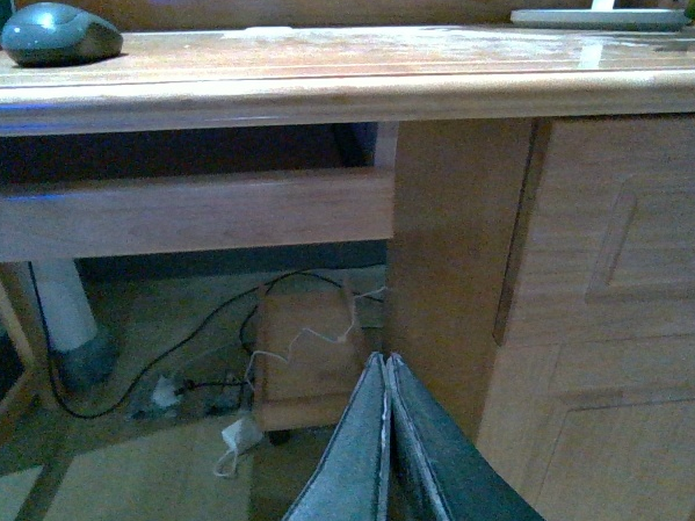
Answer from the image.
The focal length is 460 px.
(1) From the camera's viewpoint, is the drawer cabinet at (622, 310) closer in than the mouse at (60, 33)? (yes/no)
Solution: no
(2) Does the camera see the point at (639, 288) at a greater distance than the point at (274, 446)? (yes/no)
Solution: no
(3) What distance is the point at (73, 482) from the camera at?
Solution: 886 millimetres
